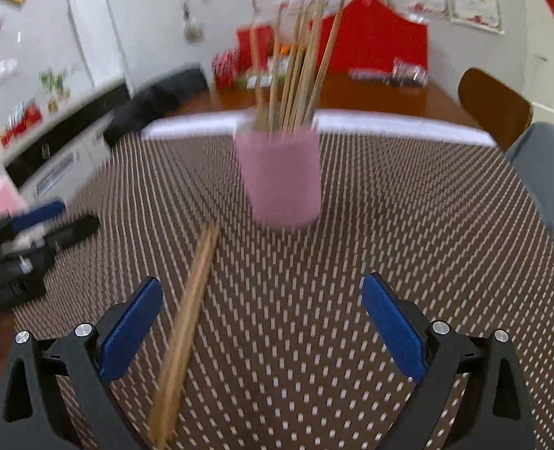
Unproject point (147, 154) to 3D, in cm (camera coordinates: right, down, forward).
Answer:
(-27.2, -14.6, 46.2)

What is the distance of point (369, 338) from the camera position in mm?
177

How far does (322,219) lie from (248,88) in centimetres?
60.8

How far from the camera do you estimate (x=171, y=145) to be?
0.471 meters

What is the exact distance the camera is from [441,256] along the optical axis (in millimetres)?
212

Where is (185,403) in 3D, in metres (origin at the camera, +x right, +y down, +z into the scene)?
(-0.070, 0.146, 0.154)

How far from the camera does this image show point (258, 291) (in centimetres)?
22.4

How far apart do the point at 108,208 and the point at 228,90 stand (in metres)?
0.562

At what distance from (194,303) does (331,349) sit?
0.129 metres

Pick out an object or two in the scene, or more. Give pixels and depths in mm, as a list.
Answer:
- cup (282, 179): 227 mm

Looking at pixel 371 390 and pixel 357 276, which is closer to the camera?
pixel 371 390

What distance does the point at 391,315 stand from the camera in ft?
0.279

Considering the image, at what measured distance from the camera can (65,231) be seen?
112 mm

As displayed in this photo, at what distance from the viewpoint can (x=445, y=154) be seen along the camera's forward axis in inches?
12.78

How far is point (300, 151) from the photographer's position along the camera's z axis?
0.211 meters

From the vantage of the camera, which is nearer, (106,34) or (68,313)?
(68,313)

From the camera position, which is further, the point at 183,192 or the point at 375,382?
the point at 183,192

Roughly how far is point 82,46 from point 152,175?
150.3 centimetres
